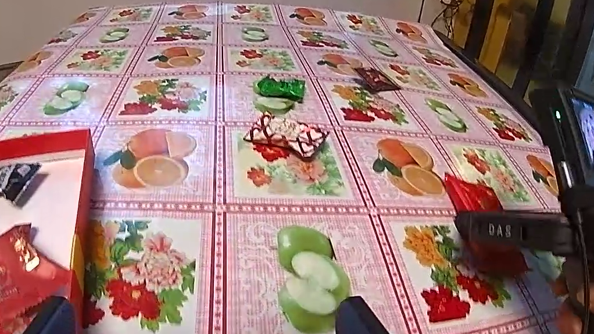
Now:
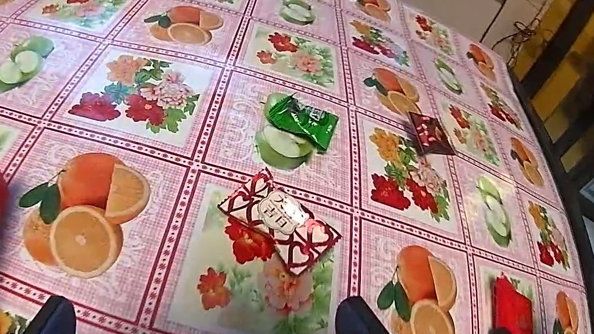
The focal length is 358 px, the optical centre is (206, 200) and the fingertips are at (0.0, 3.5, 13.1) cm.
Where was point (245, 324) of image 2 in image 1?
[288, 190]
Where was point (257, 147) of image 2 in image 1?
[257, 108]
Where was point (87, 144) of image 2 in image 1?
[141, 127]
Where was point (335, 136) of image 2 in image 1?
[307, 93]
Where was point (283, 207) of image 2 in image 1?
[287, 124]
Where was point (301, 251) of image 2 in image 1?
[307, 145]
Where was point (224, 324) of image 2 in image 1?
[273, 192]
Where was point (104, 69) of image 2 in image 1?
[134, 90]
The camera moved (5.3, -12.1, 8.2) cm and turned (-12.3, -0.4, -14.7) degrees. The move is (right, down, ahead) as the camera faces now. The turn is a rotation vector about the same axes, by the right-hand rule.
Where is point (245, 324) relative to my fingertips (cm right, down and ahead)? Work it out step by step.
In image 1: (288, 190)
Lens distortion: small
With the camera's turn undone = (288, 190) rotated by (12.3, 0.4, 14.7) degrees = (302, 135)
Shift in y = 135 - 324 = -189 px
Pixels from centre = 135 - 200 = -65 px
Depth = (focal length * move down - pixels from centre * move ahead) / shift = (358 * (-12.1) - (-65) * 8.2) / (-189) = (-4331.8 - (-533)) / (-189) = -3798.8 / (-189) = 20.1 cm
Right of the camera ~ 2.3 cm
Down from the camera ~ 7.3 cm
Offset = (right, down, depth) - fingertips = (2.3, 7.3, 20.1) - (0.0, 3.5, 13.1) = (2.3, 3.8, 7.0) cm
Would closing now pinch that exact spot? no
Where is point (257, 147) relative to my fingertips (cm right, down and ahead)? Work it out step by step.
In image 1: (257, 108)
Lens distortion: small
With the camera's turn undone = (257, 108) rotated by (12.3, 0.4, 14.7) degrees = (297, 39)
Shift in y = 39 - 147 = -108 px
Pixels from centre = 39 - 200 = -161 px
Depth = (focal length * move down - pixels from centre * move ahead) / shift = (358 * (-12.1) - (-161) * 8.2) / (-108) = (-4331.8 - (-1320.2)) / (-108) = -3011.6 / (-108) = 27.9 cm
Right of the camera = (x - centre x) * depth / focal length = (257 - 206) * 27.9 / 358 = 4.0 cm
Down from the camera = (y - centre y) * depth / focal length = (147 - 200) * 27.9 / 358 = -4.1 cm
Offset = (right, down, depth) - fingertips = (4.0, -4.1, 27.9) - (0.0, 3.5, 13.1) = (4.0, -7.6, 14.8) cm
Would closing now pinch that exact spot? no
